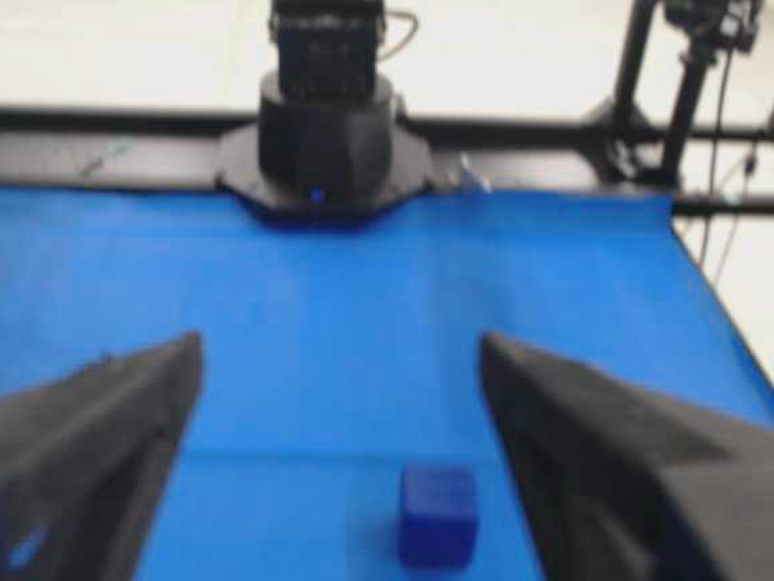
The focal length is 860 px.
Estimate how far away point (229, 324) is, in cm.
63.6
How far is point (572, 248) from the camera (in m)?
0.735
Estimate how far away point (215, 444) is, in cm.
53.6
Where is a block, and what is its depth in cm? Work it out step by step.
Location: (437, 518)
Edges: (435, 566), (440, 468)
Apparent span = √((440 - 435)² + (566 - 468)²) = 98 px
Real span ≈ 5.2 cm
Depth = focal length · real span / apparent span = 860 · 5.2 / 98 = 45.6 cm
